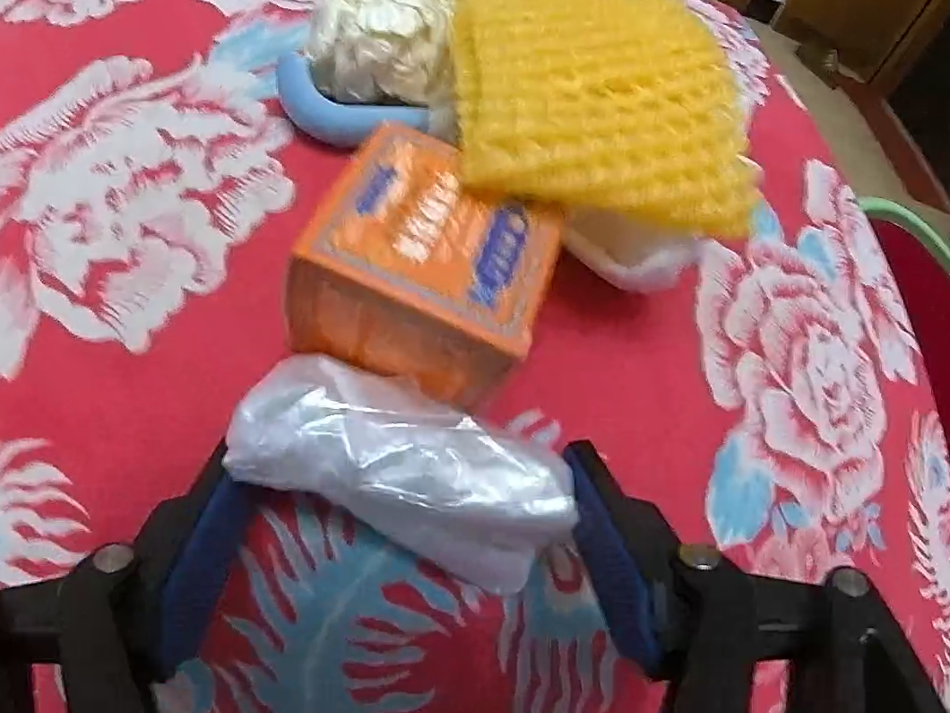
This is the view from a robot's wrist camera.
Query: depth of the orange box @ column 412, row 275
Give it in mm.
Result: ~102 millimetres
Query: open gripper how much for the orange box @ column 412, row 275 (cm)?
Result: ~4.7 centimetres
